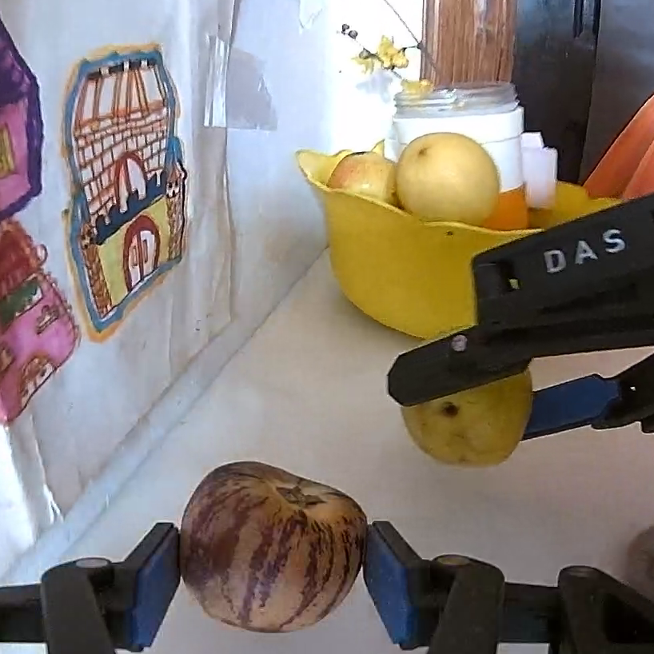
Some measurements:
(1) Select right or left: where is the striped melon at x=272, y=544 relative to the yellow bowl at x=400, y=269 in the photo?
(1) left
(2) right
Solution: 1
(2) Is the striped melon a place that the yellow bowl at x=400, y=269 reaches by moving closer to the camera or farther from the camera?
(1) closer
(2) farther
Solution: 1
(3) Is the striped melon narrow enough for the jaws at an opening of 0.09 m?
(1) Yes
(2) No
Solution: 1
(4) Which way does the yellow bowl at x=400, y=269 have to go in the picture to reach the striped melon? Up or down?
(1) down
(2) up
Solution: 1
